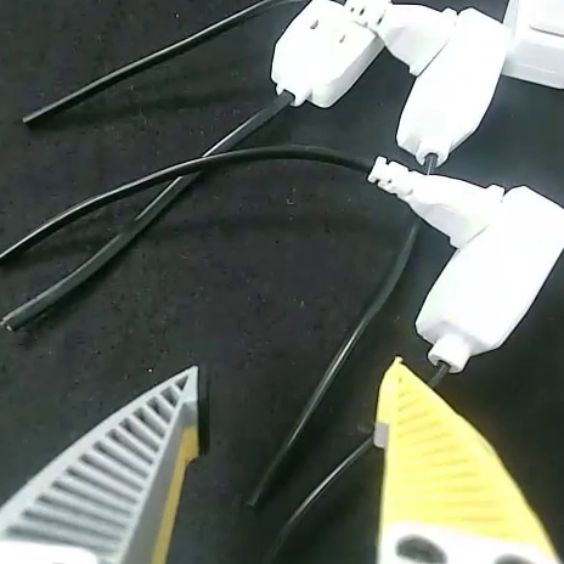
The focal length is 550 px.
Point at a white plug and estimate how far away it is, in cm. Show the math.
Pixel: (323, 51)
Edge pixels: (287, 29), (353, 84)
Apparent span = sqrt((353 - 287)^2 + (84 - 29)^2) = 86 px
Physical span: about 3.1 cm
Distance from the camera = focal length * physical span / apparent span = 550 * 3.1 / 86 = 19.8 cm
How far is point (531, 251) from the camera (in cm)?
16.1
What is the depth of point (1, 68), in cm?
21.2
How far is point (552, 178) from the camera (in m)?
0.202
